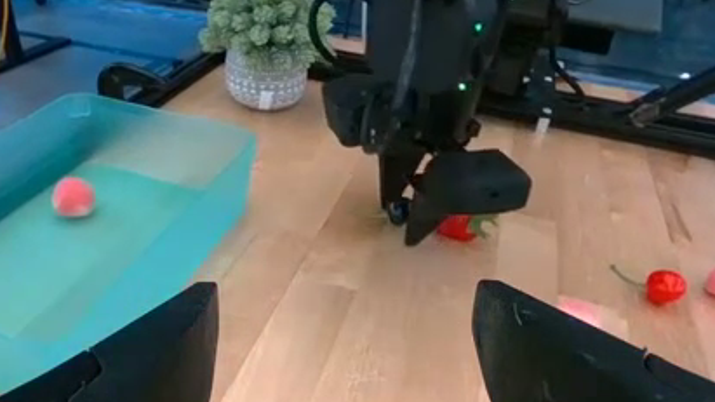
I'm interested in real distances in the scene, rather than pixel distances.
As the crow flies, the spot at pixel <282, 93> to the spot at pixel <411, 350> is 36 centimetres.
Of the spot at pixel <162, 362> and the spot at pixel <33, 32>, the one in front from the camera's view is the spot at pixel <162, 362>.
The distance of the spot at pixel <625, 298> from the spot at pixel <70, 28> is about 377 centimetres.
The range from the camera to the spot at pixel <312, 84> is 73 centimetres.
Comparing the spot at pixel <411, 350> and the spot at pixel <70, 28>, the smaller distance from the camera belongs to the spot at pixel <411, 350>.
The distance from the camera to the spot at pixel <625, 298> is 45 centimetres.
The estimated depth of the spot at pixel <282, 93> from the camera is 64 centimetres.
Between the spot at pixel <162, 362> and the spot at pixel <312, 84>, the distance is 68 centimetres.
